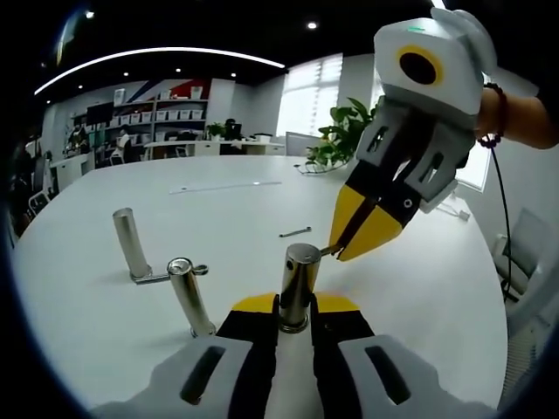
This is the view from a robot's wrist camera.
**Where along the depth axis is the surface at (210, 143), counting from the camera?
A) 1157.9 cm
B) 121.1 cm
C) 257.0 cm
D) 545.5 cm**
C

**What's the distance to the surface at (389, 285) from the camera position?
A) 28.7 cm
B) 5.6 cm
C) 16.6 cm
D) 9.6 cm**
C

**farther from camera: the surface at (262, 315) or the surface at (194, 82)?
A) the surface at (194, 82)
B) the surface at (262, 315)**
A

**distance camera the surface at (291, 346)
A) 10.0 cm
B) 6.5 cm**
A

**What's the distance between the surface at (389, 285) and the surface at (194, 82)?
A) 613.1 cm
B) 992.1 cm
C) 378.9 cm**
A

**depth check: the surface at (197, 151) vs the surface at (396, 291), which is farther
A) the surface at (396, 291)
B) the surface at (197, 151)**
B

